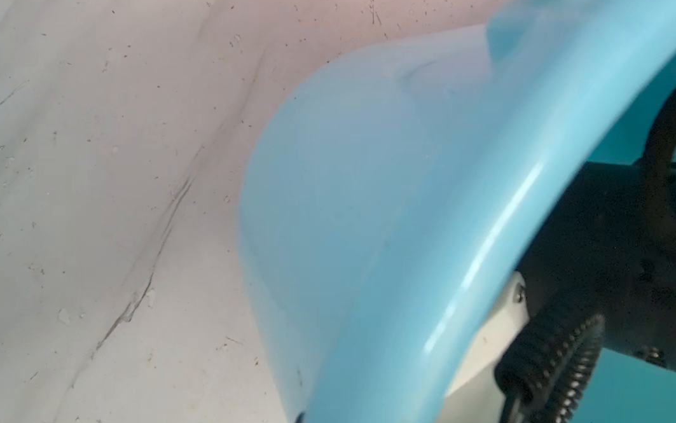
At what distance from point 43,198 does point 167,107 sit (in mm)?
98

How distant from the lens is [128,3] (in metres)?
0.31

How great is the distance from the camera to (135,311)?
0.28 metres

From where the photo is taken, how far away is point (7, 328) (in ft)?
0.93

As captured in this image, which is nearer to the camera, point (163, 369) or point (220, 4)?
point (163, 369)

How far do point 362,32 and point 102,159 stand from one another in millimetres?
201

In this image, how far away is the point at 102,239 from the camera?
0.29 meters

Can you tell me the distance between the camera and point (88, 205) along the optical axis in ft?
0.96

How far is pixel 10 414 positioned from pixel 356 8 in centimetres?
34.0

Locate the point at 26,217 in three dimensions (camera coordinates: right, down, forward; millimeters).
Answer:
(-205, 3, 290)

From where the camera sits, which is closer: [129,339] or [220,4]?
[129,339]

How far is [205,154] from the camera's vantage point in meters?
0.30

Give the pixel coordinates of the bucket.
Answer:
(444,249)

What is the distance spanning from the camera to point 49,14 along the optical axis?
308mm

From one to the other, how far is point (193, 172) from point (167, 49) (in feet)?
0.28

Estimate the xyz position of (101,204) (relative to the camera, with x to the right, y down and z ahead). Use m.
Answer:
(-0.158, -0.005, 0.293)

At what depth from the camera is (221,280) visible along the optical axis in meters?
0.29
